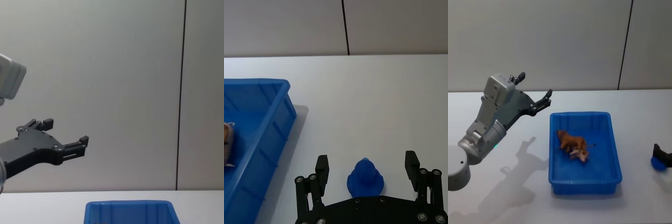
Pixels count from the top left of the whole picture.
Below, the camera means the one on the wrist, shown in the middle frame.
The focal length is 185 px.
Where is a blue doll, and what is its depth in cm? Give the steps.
Pixel: (365, 177)
Endpoints: (347, 178), (382, 175)
Apparent size = sqrt((382 - 347)^2 + (178 - 175)^2) = 35 px
Actual size: about 4.5 cm
Depth = focal length * actual size / apparent size = 185 * 4.5 / 35 = 23.8 cm
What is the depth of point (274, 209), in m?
0.237
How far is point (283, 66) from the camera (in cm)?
44.7
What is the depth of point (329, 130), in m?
0.318
